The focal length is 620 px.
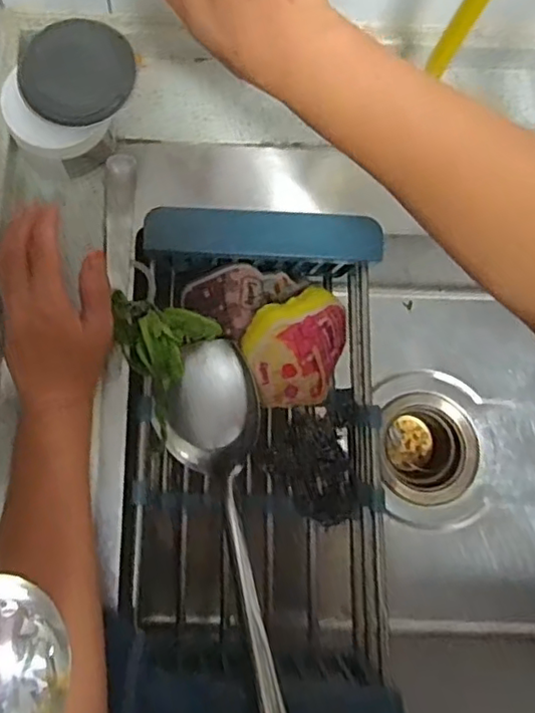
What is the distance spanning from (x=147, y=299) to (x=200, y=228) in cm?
7.3

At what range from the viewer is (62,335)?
40.0cm

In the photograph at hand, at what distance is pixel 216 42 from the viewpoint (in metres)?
0.331

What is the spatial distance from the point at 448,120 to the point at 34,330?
28.0 centimetres

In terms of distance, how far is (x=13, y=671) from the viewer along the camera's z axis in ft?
0.891

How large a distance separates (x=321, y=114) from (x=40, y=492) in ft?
0.928

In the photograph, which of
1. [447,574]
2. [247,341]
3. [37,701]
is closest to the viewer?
[37,701]

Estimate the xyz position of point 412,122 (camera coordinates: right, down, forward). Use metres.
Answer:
(0.073, -0.122, 0.313)

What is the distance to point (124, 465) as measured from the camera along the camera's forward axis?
0.465m

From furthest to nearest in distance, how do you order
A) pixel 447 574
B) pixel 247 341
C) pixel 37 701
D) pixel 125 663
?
pixel 447 574 → pixel 247 341 → pixel 125 663 → pixel 37 701

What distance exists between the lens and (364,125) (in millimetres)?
326

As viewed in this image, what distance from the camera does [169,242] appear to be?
0.489 meters

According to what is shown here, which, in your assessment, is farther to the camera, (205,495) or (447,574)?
(447,574)

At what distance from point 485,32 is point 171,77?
0.857ft

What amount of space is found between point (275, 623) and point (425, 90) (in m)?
0.407

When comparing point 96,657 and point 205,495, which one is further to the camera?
point 205,495

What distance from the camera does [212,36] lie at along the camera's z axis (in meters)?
0.330

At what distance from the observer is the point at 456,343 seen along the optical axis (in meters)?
0.708

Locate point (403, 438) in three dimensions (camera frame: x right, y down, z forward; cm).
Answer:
(14.6, 8.3, 75.0)

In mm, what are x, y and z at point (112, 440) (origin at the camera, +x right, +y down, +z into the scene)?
(-118, 59, 467)

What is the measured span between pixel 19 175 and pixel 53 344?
6.35 inches

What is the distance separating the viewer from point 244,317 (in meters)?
0.531

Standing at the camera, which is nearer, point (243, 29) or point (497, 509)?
point (243, 29)
